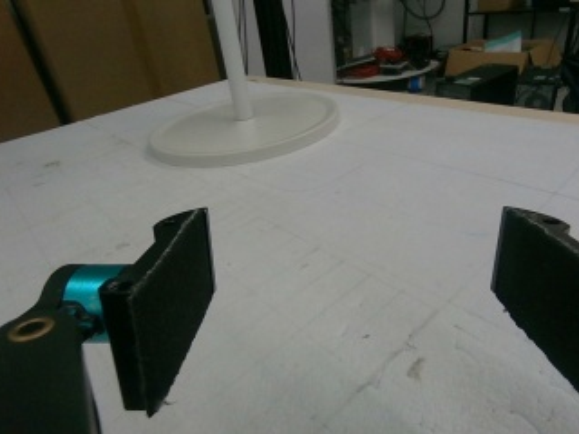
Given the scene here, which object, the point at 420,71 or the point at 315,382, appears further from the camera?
the point at 420,71

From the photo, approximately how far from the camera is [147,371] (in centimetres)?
7.1

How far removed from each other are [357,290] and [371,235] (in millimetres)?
47

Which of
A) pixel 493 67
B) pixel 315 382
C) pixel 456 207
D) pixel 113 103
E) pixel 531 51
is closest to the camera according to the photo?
pixel 315 382

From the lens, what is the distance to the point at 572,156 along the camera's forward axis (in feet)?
0.898

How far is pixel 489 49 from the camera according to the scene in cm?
222.1

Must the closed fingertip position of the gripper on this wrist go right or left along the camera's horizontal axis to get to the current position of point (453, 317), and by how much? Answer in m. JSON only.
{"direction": "right", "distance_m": 0.055}

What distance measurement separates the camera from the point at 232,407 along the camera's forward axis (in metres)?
0.147

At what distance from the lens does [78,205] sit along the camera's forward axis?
1.104ft

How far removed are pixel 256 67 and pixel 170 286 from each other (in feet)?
5.882

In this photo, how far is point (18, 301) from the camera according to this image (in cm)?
22.9

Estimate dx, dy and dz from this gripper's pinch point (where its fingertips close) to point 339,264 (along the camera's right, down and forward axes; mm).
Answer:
(11, 19, 98)

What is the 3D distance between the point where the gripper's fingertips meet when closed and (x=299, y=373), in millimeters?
71

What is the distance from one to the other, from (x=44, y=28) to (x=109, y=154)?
1.529m

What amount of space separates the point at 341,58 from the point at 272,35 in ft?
4.288

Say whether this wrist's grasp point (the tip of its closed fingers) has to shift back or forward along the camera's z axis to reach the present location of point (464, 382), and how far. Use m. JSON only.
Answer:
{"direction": "forward", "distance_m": 0.027}

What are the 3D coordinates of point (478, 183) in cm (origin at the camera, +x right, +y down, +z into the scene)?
(13.0, -2.3, 26.2)

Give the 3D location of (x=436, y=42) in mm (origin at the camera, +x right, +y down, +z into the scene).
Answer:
(1089, -1290, 2830)

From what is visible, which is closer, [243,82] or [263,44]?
[243,82]

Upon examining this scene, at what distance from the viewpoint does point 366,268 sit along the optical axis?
0.204 m

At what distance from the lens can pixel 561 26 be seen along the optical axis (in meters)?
2.307

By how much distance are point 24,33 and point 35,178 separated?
1.572 m

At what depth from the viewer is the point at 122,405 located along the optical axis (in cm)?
15.4

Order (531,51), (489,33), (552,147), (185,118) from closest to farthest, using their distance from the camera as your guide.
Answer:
(552,147) → (185,118) → (531,51) → (489,33)

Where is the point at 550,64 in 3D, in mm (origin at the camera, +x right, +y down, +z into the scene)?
(1452, -850, 2086)

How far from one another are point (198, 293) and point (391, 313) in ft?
0.347

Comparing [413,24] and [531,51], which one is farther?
[413,24]
